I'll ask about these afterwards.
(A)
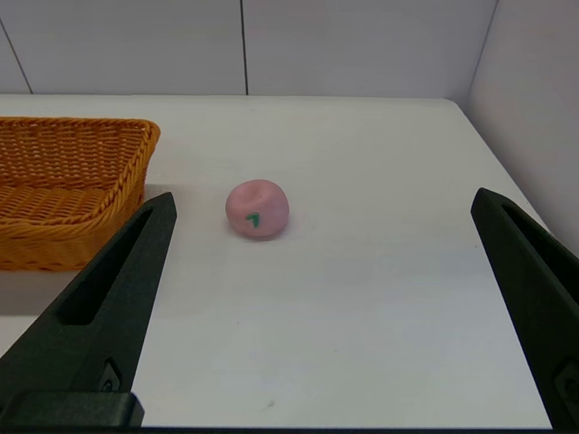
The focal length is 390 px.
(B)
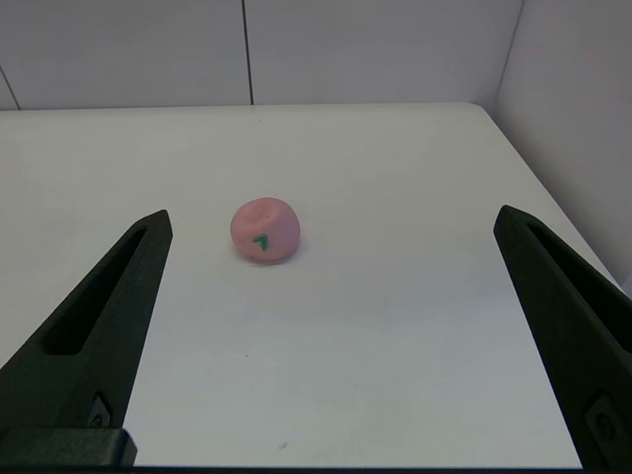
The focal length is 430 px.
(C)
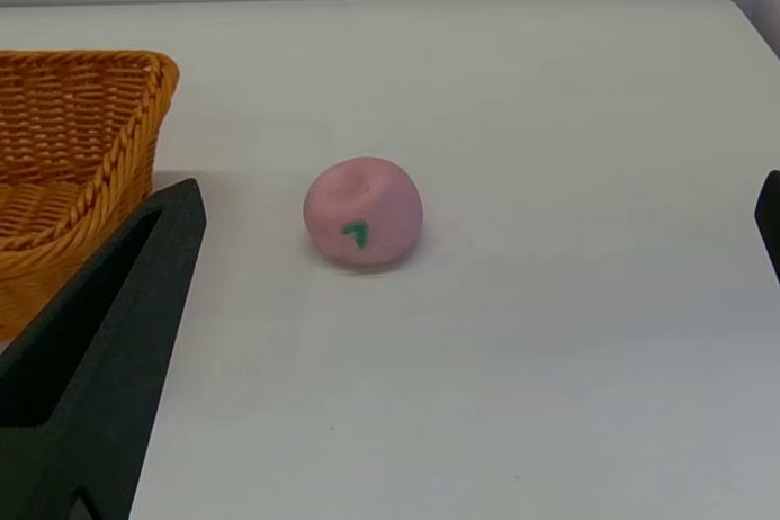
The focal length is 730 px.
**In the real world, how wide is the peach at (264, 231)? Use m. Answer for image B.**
0.060 meters

